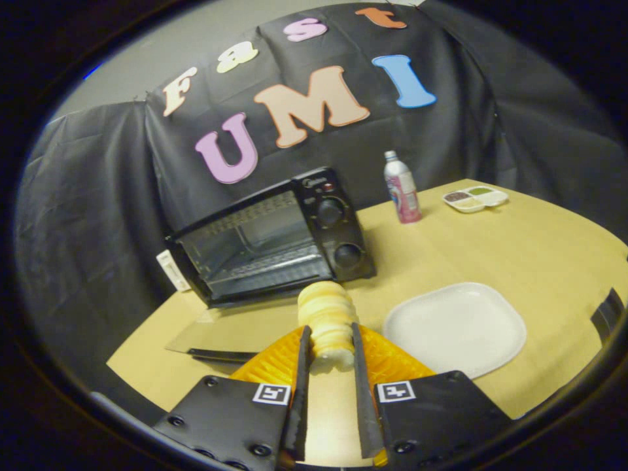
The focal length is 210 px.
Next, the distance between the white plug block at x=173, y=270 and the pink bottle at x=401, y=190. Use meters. 0.716 meters
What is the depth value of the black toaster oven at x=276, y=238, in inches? 21.2 inches
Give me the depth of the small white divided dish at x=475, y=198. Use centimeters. 42.6 centimeters
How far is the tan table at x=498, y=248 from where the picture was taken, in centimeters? 26.1 centimeters
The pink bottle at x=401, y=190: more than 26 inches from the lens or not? no
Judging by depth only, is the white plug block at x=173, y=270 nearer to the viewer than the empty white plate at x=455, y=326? no
